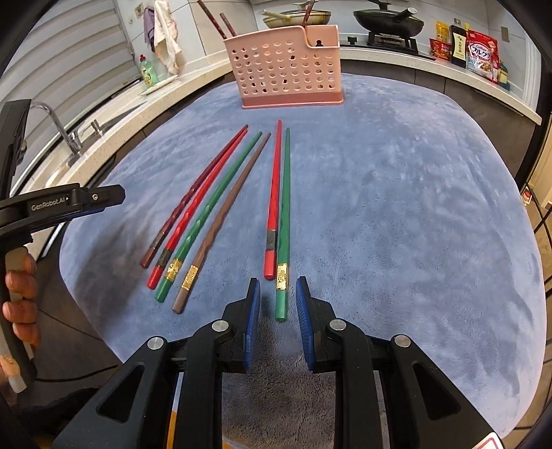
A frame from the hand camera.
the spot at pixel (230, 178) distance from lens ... 21.8 centimetres.
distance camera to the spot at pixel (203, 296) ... 14.7 centimetres.
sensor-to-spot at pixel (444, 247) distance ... 13.1 centimetres.
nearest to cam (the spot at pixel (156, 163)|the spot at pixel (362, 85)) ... The spot at pixel (156, 163).
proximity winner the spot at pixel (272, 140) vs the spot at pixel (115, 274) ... The spot at pixel (115, 274).
